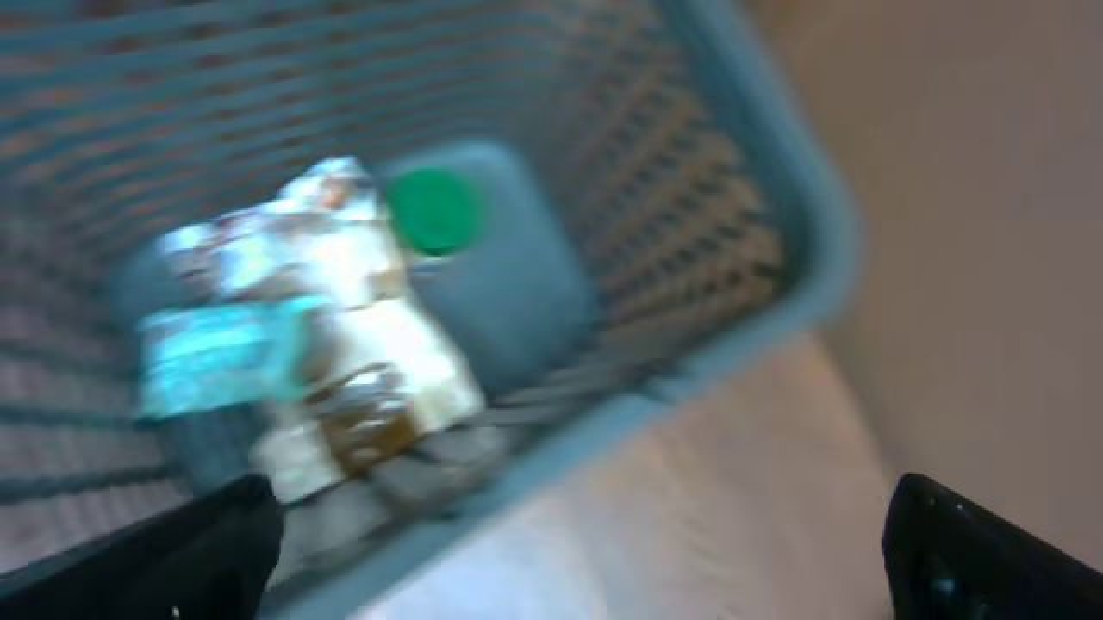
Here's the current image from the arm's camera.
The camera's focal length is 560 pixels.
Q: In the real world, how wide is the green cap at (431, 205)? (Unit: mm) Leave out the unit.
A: 68
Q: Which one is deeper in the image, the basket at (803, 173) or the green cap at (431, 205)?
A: green cap
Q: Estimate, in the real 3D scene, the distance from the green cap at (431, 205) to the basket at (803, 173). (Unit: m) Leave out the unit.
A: 0.255
